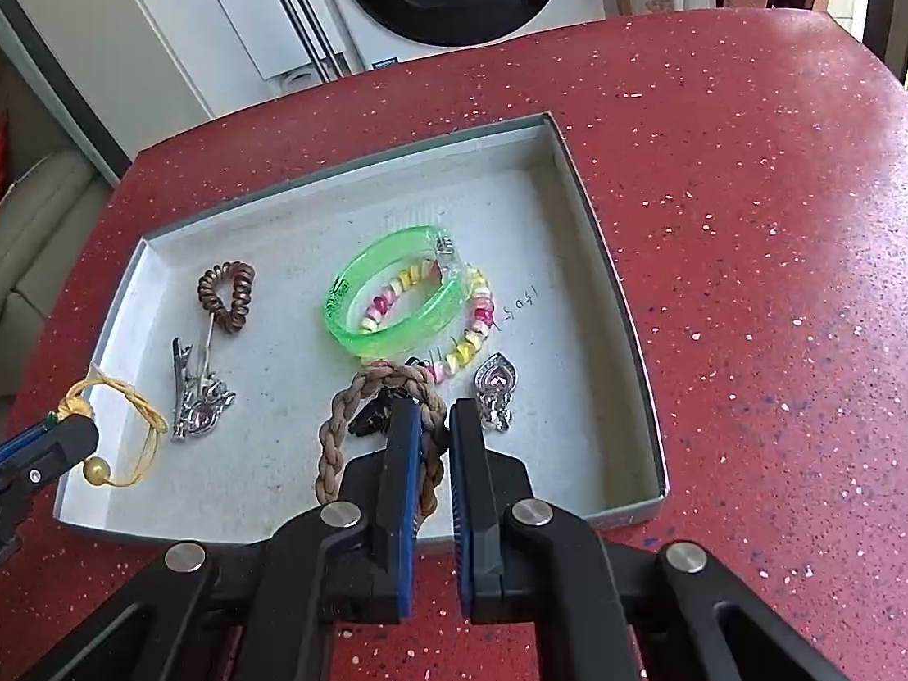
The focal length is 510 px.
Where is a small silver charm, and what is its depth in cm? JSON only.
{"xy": [495, 379], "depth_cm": 20.9}
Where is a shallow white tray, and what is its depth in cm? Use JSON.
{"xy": [500, 186], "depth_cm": 28.8}
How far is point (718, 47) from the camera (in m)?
0.32
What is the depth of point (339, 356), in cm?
24.6
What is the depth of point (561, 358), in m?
0.21
